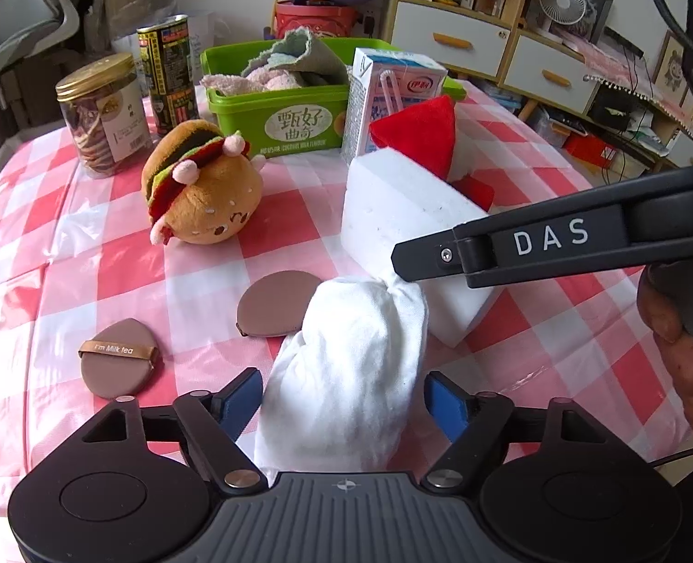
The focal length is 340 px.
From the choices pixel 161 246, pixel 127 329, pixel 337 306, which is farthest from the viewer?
pixel 161 246

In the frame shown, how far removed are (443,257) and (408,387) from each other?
0.051 metres

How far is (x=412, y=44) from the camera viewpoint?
0.851m

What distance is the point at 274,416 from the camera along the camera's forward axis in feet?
0.407

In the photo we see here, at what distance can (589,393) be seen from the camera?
179 millimetres

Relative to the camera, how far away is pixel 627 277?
25.5 cm

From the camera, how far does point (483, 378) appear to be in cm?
18.2

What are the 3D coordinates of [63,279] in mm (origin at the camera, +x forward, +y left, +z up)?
(194, 212, 5)

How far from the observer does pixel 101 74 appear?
19.6 centimetres

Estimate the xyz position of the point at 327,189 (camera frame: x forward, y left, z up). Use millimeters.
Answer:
(268, 15, 74)

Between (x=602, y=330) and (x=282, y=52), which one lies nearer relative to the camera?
(x=602, y=330)

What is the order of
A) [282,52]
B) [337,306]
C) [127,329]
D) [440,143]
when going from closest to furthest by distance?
[337,306] < [127,329] < [440,143] < [282,52]

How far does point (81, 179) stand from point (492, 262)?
372 mm

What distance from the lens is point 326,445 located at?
0.379 feet

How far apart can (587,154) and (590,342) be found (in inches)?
51.95

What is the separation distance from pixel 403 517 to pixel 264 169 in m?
0.279

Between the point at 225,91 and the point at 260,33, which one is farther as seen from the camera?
the point at 260,33

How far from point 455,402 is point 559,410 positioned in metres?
0.037

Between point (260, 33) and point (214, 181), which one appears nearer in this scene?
point (214, 181)

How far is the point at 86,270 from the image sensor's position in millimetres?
201

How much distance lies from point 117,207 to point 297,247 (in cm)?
16.7

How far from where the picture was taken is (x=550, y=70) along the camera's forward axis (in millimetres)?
838

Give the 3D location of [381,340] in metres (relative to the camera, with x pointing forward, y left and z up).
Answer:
(0.125, -0.013, -0.022)
